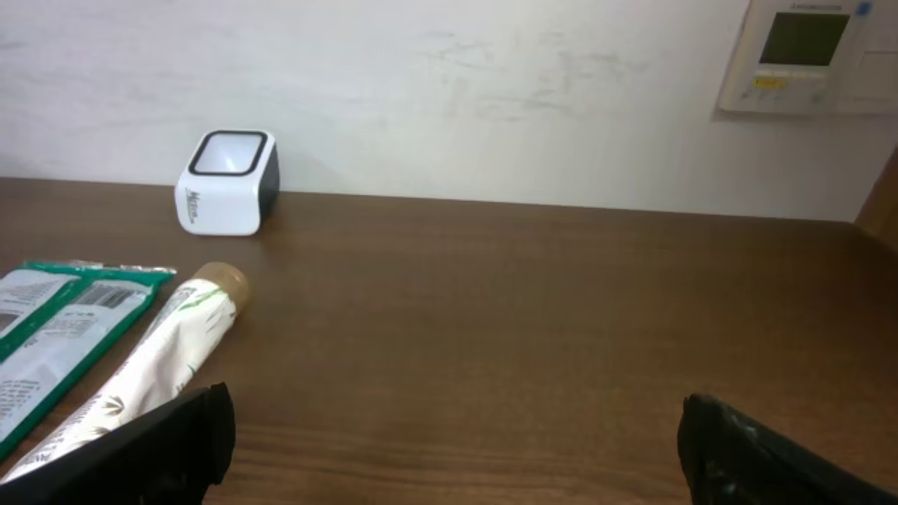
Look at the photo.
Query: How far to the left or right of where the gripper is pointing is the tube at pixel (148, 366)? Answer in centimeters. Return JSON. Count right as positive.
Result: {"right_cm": -18.5}
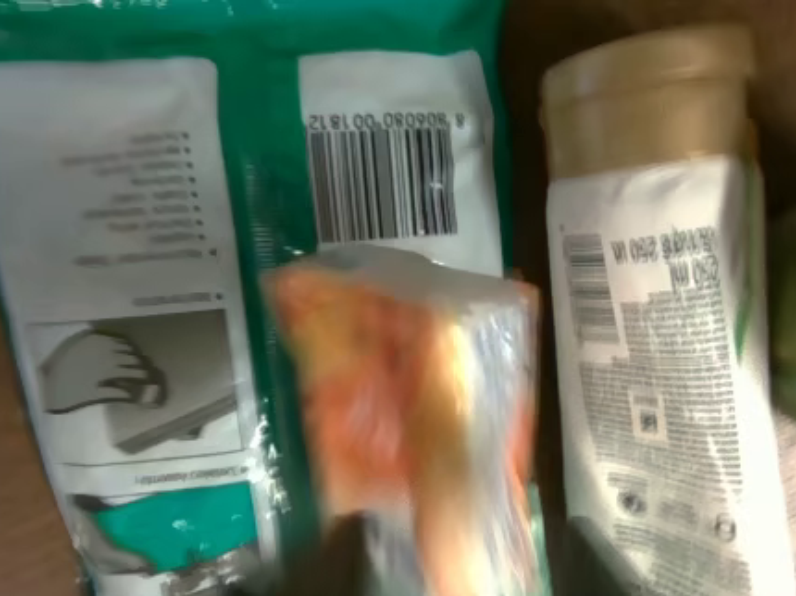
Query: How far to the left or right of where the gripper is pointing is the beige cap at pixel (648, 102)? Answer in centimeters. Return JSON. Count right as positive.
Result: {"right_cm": 4.1}
